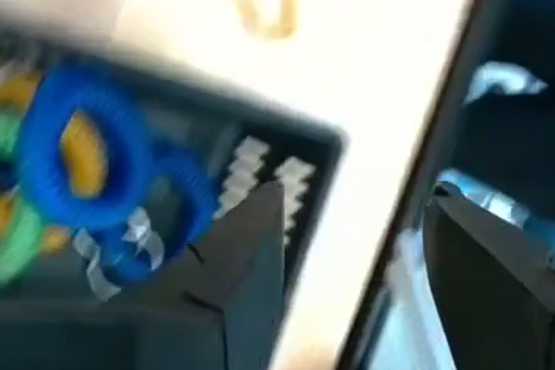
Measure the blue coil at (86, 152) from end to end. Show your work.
Physical size ≈ 4.0 cm
Edges: (64, 226), (107, 83)
Size in pixels = √((107 - 64)² + (226 - 83)²) = 149 px
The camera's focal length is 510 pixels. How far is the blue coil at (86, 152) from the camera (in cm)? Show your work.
Distance = focal length · physical size / size in pixels = 510 · 4.0 / 149 = 13.7 cm
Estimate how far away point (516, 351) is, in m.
0.067
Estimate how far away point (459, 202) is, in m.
0.095
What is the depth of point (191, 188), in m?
0.187
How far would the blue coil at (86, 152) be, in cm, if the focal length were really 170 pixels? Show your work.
Distance = focal length · physical size / size in pixels = 170 · 4.0 / 149 = 4.6 cm
